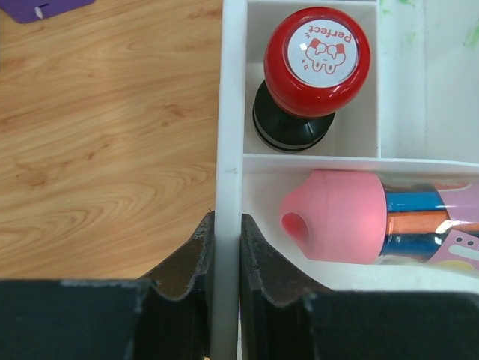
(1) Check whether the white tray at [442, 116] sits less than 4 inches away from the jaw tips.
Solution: No.
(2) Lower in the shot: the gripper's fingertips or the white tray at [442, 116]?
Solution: The gripper's fingertips are lower in the shot.
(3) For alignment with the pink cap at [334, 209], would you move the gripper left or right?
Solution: Relative to the gripper, the pink cap at [334, 209] is on the right.
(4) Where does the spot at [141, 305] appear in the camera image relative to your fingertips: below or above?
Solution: In the camera image, the spot at [141, 305] is below the fingertips.
